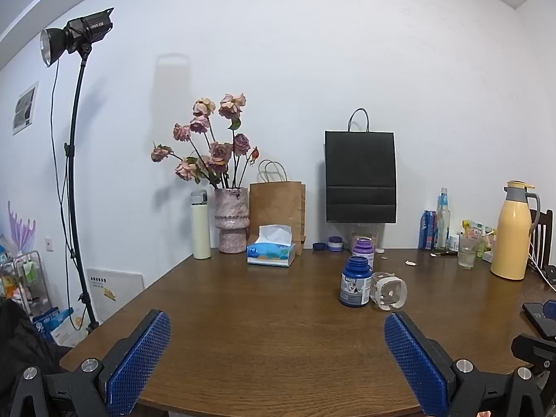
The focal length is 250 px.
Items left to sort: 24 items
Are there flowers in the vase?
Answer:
Yes, there are pink flowers in the vase.
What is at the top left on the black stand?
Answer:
It is a black studio-style lamp.
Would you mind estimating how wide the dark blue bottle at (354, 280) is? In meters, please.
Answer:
0.061
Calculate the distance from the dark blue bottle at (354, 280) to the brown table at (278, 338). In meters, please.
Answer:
0.196
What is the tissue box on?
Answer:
The tissue box is on the brown table.
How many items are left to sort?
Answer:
24 items
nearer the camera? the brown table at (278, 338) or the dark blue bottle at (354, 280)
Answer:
brown table
